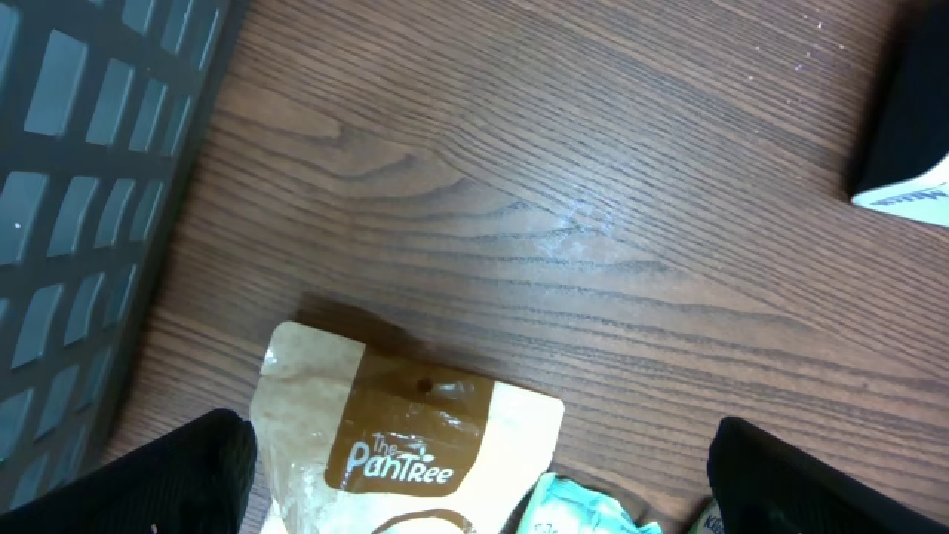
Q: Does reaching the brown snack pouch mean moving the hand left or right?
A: Left
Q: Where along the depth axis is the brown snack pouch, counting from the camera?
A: 227 mm
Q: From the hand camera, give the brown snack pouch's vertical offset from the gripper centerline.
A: Down 103 mm
